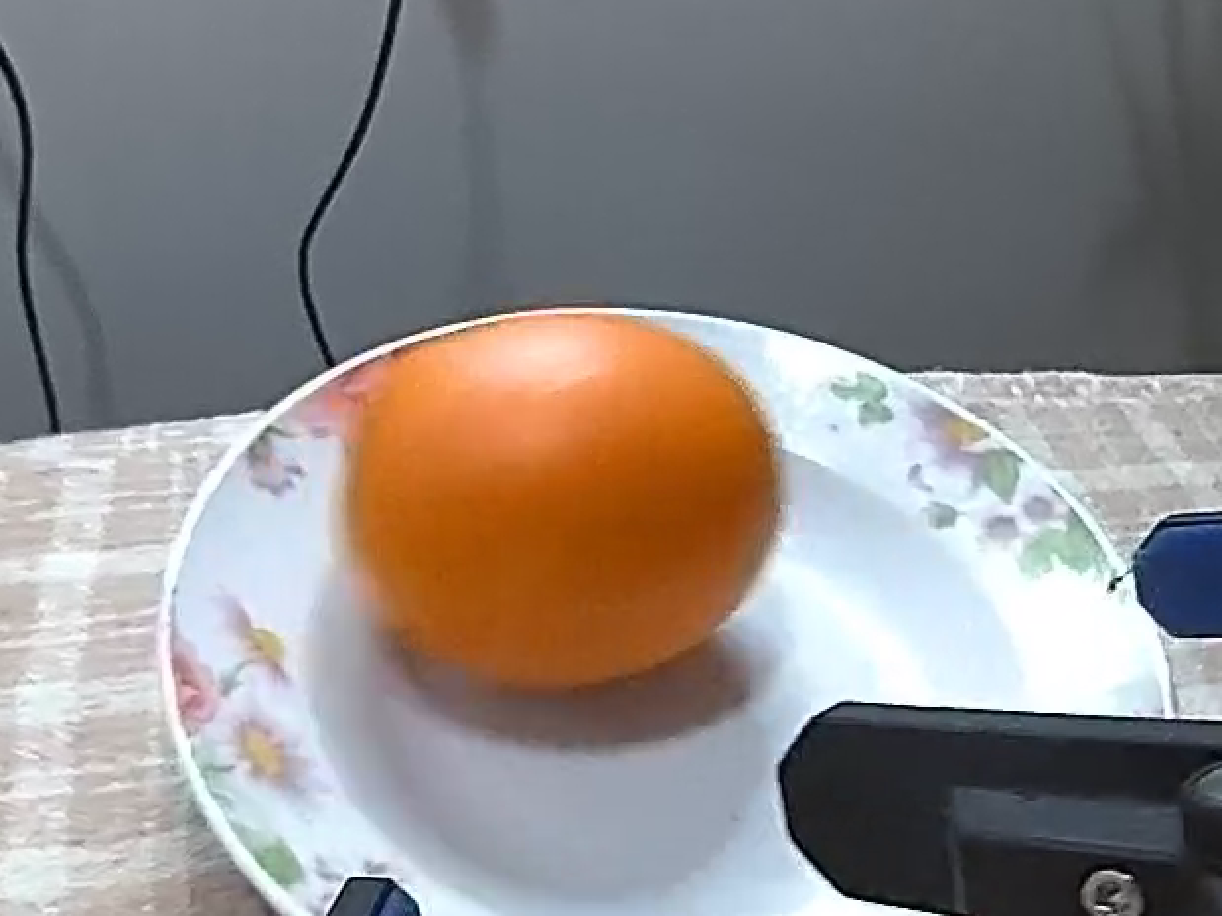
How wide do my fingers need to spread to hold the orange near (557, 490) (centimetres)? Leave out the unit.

7.5

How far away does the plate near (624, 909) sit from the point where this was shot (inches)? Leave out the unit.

7.4

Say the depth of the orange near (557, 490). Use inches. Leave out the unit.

7.5

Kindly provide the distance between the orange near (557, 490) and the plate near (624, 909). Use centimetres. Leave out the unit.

6.7

